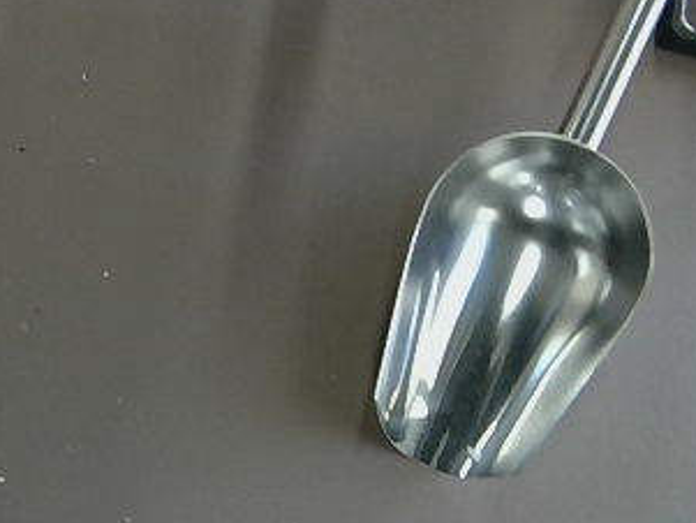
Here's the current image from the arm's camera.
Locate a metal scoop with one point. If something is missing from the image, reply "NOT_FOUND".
[514, 304]
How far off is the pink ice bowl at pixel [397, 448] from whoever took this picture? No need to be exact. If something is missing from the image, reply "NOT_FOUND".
NOT_FOUND
